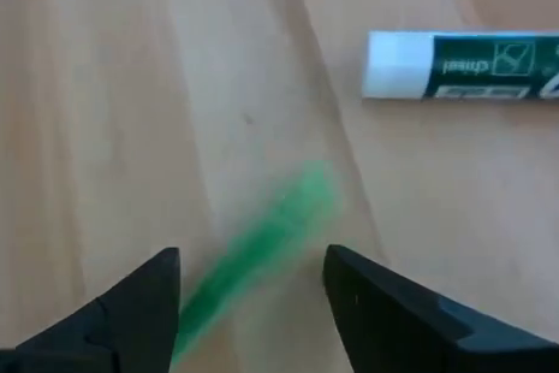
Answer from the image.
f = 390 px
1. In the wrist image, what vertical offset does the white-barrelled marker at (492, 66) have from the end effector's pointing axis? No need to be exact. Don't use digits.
up by fifty-three millimetres
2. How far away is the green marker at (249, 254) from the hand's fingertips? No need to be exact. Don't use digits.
five millimetres
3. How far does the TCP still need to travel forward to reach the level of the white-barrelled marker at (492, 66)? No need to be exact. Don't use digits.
six millimetres
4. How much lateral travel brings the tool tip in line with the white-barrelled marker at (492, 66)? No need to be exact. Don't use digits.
right by fifty-six millimetres
